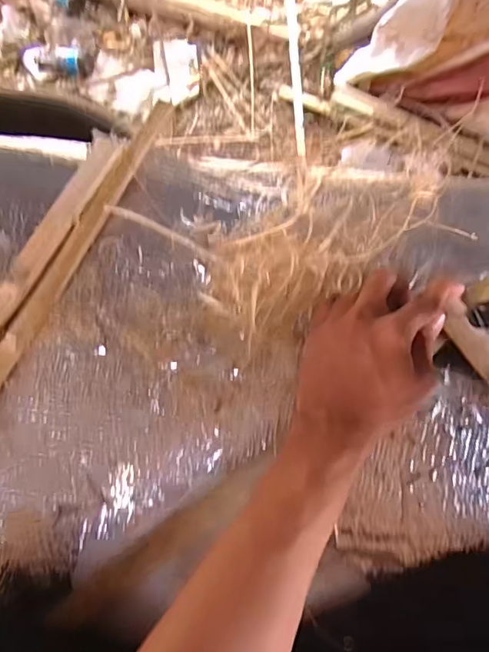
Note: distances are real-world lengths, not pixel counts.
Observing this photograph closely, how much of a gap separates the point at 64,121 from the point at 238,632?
714 millimetres

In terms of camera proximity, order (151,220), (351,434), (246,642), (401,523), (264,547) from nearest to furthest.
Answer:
(246,642) → (264,547) → (351,434) → (401,523) → (151,220)

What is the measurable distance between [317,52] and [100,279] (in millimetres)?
950

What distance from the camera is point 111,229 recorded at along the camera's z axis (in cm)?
45.2

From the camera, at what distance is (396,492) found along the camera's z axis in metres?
0.412

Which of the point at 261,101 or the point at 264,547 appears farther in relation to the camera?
the point at 261,101

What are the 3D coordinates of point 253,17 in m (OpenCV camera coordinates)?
(0.021, -0.726, 1.209)

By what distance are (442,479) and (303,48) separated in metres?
1.041

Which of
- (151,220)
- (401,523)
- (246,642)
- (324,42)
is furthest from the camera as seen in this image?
(324,42)

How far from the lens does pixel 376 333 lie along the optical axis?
37.8 cm

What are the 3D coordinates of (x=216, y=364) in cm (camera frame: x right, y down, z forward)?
(-2.3, 3.1, 42.3)

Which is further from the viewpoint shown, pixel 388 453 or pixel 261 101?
pixel 261 101

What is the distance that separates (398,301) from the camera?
1.422 feet

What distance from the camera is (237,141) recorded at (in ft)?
3.797

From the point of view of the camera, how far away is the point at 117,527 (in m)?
0.410

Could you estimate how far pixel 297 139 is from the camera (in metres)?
1.107

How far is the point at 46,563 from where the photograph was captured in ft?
1.325

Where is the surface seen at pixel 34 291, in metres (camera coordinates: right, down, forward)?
(-0.178, -0.030, 0.437)

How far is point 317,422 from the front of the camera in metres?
0.367

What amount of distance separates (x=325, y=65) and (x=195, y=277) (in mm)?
929

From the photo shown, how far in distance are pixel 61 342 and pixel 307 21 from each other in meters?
1.058

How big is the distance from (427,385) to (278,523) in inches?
6.06

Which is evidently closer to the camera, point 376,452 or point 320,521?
point 320,521
